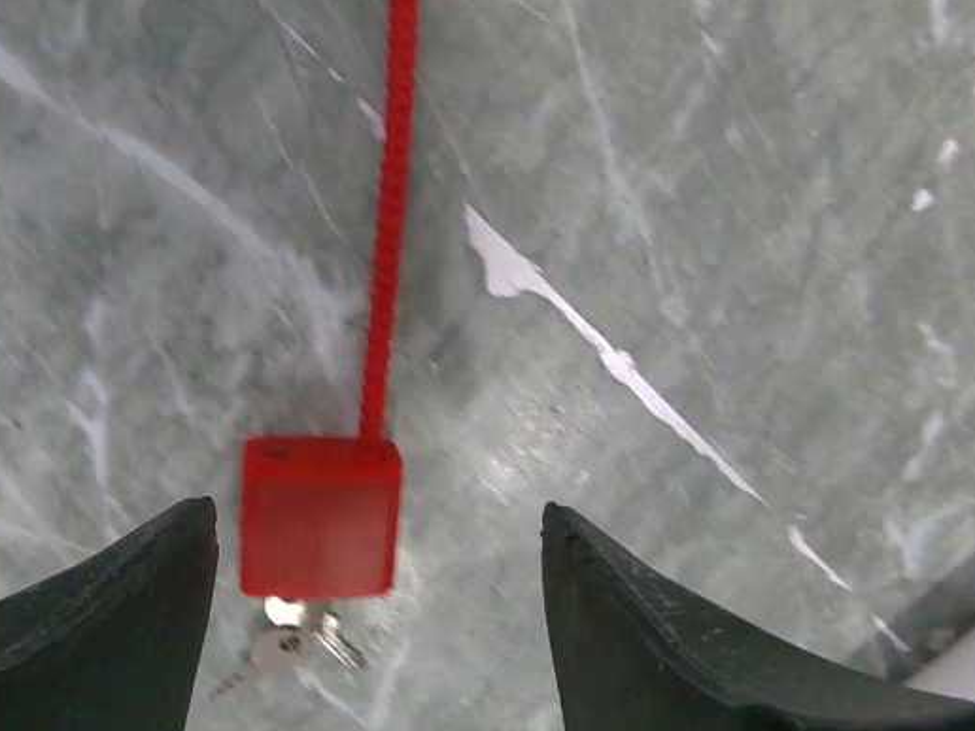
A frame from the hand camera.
What does the red tag near <322, 482> measure across? Spell it out. three centimetres
How far does the camera sit from the red tag near <322, 482>? Spell it out. sixteen centimetres
